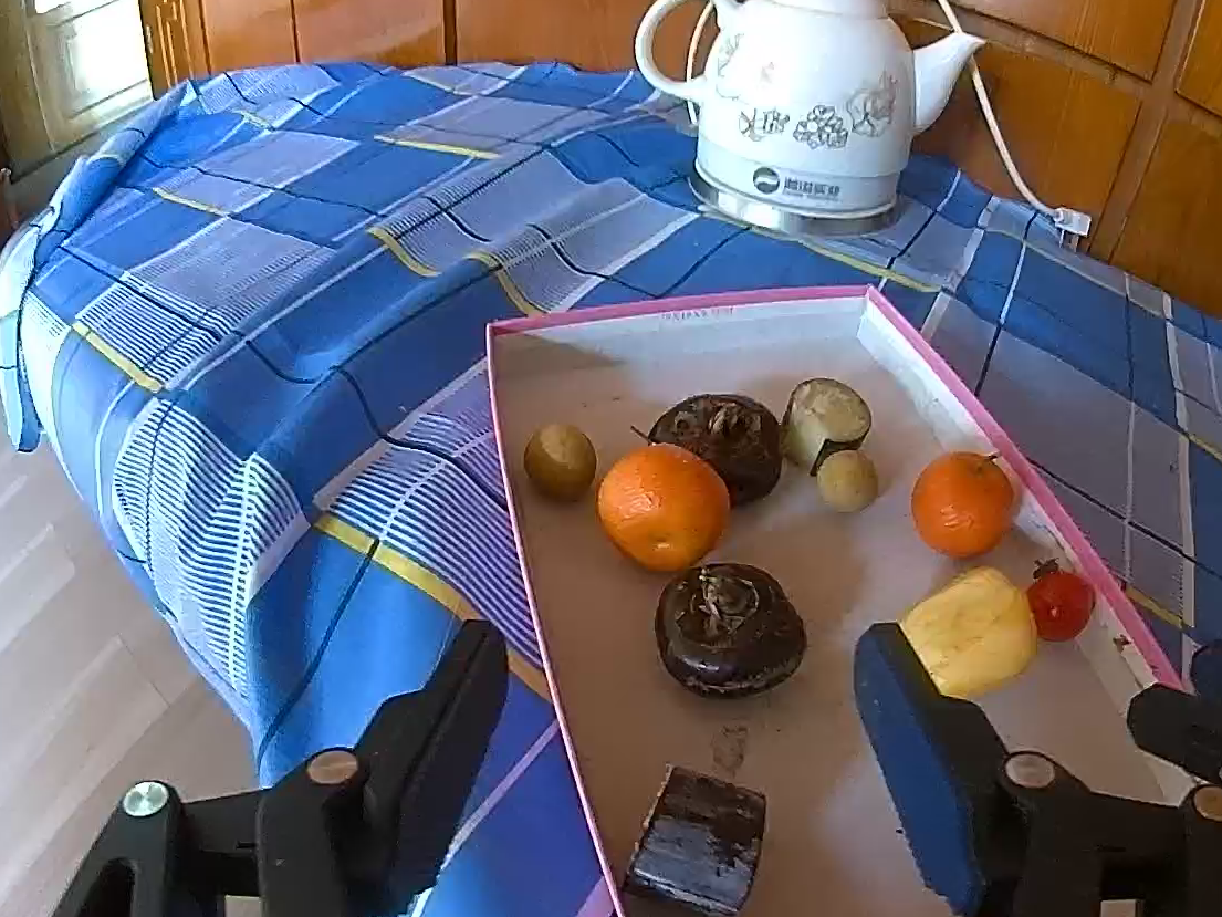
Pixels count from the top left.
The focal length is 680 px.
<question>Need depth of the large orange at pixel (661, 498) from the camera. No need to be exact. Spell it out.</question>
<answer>Two hundred nine millimetres.</answer>
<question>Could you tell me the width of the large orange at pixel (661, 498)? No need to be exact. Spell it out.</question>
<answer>Forty millimetres.</answer>
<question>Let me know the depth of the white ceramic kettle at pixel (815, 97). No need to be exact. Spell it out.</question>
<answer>Three hundred sixty-nine millimetres.</answer>
